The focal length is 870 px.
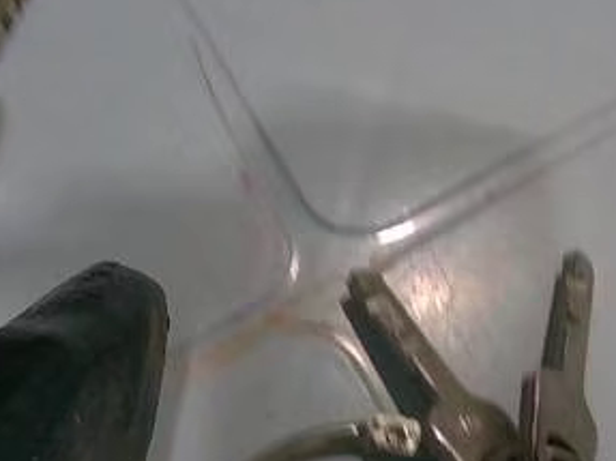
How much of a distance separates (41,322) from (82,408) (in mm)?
11

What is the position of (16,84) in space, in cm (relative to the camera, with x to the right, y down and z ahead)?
(-4.7, -2.3, 14.5)

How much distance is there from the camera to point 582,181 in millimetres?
137

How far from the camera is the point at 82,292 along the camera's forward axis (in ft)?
0.299

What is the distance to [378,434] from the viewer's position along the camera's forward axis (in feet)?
0.358

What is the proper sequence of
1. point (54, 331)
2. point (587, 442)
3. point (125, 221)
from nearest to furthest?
point (54, 331)
point (587, 442)
point (125, 221)

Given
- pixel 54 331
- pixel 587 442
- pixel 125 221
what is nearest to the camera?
pixel 54 331

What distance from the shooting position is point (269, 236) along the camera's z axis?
5.10 inches

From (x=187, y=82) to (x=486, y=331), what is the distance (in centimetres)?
6.5

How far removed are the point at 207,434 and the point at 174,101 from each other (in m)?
0.058

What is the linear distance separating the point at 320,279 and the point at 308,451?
0.026 meters

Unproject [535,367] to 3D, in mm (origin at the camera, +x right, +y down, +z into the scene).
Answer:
(31, 19, 117)

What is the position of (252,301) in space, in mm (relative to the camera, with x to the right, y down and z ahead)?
(-8, 10, 123)

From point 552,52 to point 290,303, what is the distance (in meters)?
0.069

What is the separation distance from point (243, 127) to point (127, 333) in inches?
2.39

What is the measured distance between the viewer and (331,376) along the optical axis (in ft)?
0.381

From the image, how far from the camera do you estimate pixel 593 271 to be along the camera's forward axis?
4.98 inches

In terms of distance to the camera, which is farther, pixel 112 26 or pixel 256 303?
pixel 112 26

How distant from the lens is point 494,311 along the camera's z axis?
0.402 ft

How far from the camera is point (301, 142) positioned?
14.0cm

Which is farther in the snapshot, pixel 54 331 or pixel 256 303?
pixel 256 303

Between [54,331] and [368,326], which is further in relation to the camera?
[368,326]

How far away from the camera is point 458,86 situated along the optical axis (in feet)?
0.486
